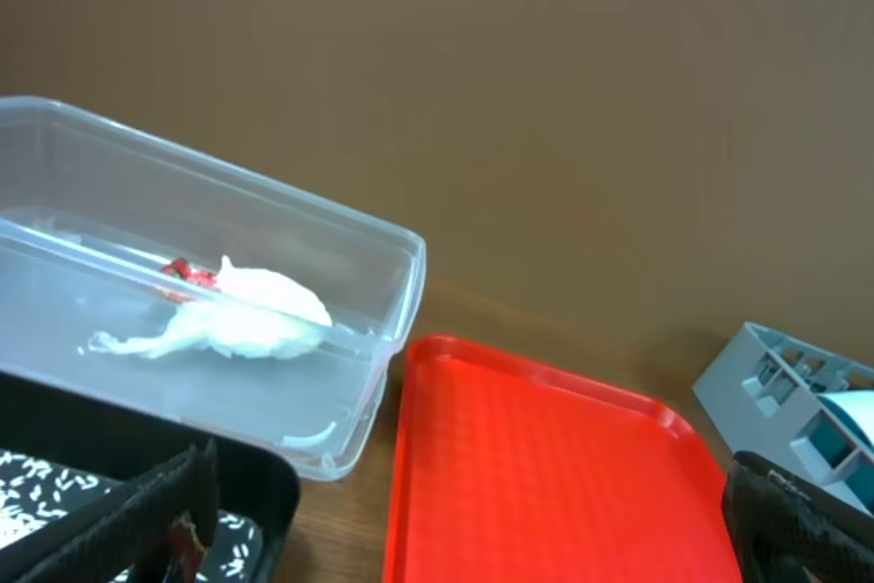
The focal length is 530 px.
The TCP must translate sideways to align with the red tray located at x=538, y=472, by 5 cm to the right.
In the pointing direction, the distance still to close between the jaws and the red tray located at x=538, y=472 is 23 cm.
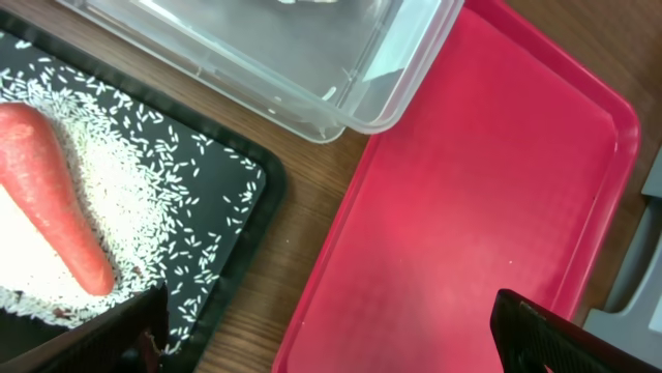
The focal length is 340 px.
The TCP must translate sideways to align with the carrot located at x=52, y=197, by 17 cm to the left.
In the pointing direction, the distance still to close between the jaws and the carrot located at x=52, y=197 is 11 cm.
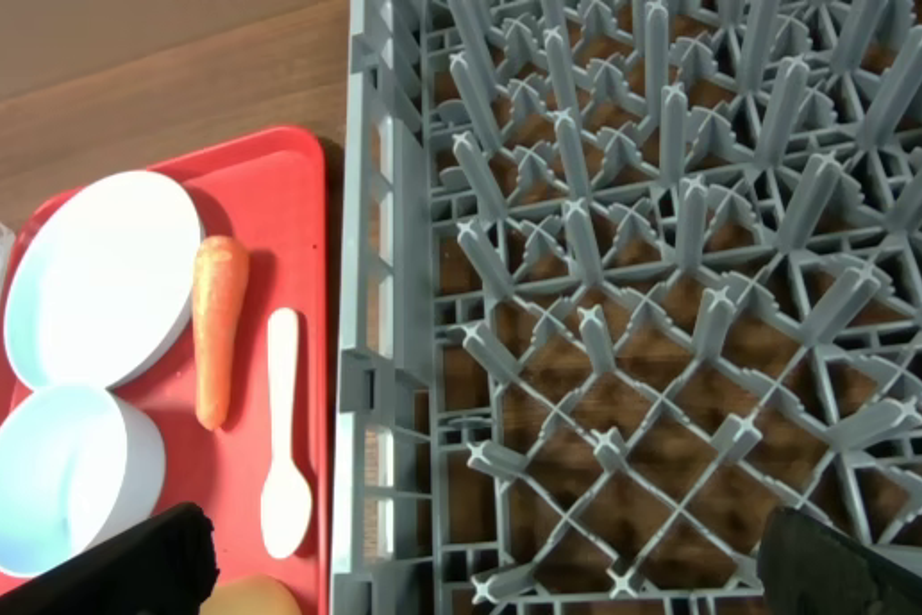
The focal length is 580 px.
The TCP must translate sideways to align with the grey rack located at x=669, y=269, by 10 cm to the right.
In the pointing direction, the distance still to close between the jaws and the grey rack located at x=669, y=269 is 24 cm.
